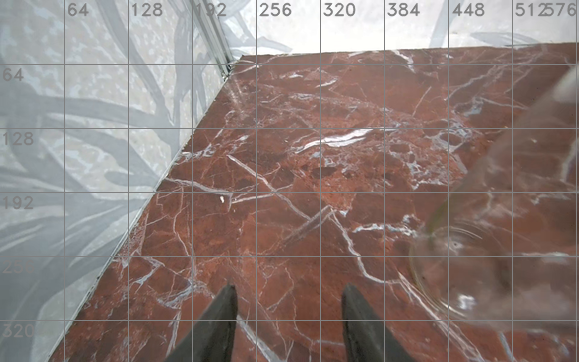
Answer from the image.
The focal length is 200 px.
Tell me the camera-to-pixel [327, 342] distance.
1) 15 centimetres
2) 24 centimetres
1)
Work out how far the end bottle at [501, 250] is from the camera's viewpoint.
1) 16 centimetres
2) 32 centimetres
1)
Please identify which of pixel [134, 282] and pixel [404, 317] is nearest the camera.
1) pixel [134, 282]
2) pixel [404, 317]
2)
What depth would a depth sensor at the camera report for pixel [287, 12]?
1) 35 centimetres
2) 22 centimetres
1)
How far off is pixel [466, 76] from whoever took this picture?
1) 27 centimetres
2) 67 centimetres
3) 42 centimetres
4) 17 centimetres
1)
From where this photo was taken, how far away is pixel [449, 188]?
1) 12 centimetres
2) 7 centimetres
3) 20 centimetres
3)
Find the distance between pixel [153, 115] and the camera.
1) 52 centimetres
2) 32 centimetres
2)
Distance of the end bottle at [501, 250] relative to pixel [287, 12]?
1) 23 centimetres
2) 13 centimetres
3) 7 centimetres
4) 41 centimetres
4)
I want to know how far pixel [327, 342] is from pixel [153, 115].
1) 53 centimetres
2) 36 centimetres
2)
